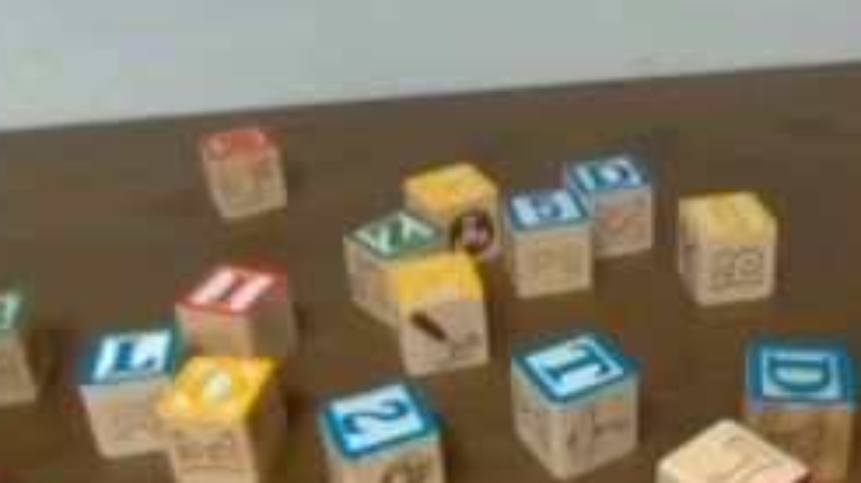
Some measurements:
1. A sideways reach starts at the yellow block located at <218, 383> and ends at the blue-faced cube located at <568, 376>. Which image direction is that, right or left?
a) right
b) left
a
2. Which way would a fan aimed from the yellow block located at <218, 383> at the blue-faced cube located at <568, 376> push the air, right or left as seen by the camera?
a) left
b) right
b
